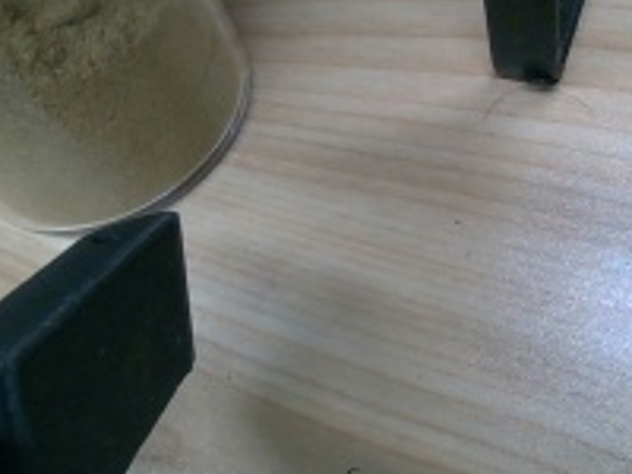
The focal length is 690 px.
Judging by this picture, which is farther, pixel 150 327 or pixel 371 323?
pixel 371 323

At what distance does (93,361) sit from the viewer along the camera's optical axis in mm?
66

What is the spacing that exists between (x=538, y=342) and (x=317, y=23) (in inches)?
2.91

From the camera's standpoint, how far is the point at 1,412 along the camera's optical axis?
57mm

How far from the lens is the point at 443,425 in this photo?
9.0cm

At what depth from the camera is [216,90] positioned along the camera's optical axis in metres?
0.116

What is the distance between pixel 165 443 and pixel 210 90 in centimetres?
5.4

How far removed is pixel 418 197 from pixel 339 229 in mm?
13

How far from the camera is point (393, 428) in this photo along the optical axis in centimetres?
9.1

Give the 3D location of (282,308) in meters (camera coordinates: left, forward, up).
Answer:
(0.004, 0.104, -0.010)

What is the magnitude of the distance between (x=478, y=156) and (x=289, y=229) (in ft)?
0.105

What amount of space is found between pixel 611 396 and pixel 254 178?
0.065 m

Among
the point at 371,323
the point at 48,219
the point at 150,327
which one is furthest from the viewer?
the point at 48,219

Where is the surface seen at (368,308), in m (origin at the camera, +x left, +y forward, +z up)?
(-0.008, 0.100, -0.010)

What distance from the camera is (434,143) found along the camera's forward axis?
0.110m

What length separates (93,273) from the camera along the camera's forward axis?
6.8 cm

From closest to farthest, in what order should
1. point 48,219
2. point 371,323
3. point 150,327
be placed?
1. point 150,327
2. point 371,323
3. point 48,219

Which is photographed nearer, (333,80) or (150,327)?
(150,327)

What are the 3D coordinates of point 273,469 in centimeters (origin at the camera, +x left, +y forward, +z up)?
(0.5, 9.4, -3.0)

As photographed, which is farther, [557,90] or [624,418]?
[557,90]

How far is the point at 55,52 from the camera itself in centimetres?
9.6

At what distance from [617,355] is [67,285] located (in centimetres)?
6.5

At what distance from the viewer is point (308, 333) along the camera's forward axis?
0.332 feet
